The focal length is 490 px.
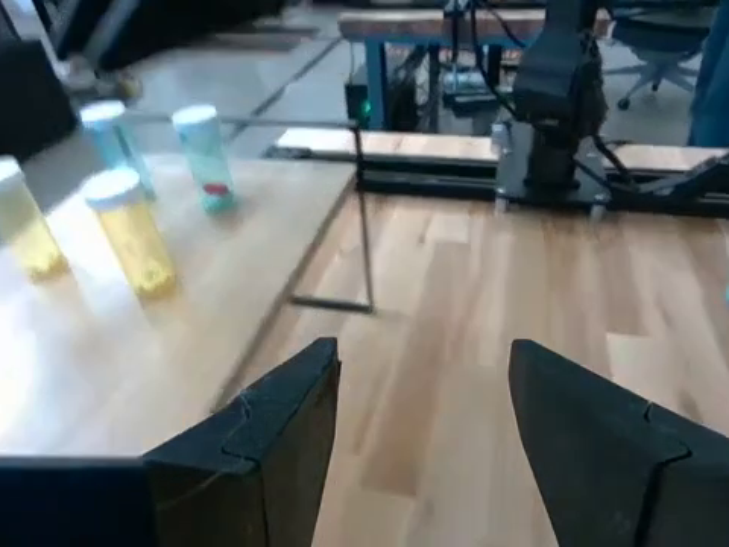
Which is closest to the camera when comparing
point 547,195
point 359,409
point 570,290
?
point 359,409

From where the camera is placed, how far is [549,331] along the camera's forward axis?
41.0 centimetres

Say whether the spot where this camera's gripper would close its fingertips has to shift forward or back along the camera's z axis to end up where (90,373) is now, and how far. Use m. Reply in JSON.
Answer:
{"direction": "forward", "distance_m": 0.114}

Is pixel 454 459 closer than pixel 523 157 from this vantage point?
Yes

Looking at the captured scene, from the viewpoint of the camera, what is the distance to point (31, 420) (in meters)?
0.205

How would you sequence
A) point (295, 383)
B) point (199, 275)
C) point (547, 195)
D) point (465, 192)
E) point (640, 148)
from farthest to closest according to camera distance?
point (640, 148)
point (465, 192)
point (547, 195)
point (199, 275)
point (295, 383)

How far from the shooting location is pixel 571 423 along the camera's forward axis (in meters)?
0.078

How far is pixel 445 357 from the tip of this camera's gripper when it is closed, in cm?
29.8

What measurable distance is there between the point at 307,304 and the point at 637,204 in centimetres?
37.8

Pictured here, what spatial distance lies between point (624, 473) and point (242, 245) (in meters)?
0.256

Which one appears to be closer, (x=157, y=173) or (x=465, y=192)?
(x=157, y=173)

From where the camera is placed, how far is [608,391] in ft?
0.254

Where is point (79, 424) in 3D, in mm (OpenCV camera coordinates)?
(-114, 61, 201)

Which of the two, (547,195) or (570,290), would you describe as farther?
(547,195)

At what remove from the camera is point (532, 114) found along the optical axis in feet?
1.711

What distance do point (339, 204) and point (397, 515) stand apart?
0.663 ft

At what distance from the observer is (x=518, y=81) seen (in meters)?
0.512

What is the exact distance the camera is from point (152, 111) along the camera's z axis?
10.876 feet

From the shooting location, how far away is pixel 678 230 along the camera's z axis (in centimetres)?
50.6

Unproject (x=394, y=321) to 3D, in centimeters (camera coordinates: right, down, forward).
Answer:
(2.7, 4.3, 43.8)

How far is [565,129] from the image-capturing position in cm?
51.6

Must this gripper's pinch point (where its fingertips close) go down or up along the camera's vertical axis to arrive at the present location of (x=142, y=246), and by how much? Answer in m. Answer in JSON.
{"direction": "up", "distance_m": 0.033}

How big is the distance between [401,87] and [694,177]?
1.533 meters

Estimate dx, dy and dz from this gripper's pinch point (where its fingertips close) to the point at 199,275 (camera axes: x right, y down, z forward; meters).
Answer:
(-0.105, -0.019, 0.164)

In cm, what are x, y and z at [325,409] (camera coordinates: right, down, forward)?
(-0.7, 2.4, 8.8)

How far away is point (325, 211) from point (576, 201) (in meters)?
0.337

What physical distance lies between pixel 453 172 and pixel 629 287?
0.862ft
